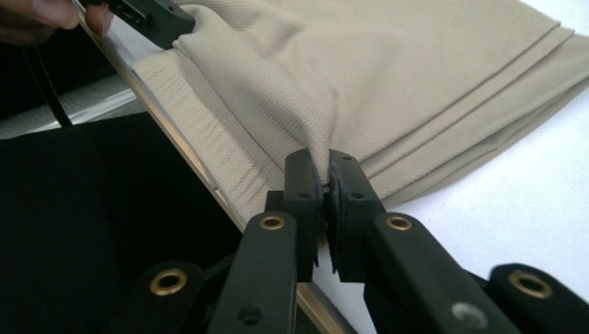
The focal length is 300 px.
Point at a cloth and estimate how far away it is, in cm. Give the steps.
Pixel: (410, 84)
Opposite edges: (167, 113), (553, 113)
Apparent size = 553 - 167 = 386 px
Actual size ≈ 18.5 cm
Distance = focal length * actual size / apparent size = 300 * 18.5 / 386 = 14.4 cm
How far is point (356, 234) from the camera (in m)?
0.077
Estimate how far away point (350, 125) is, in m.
0.129
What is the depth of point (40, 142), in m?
0.246
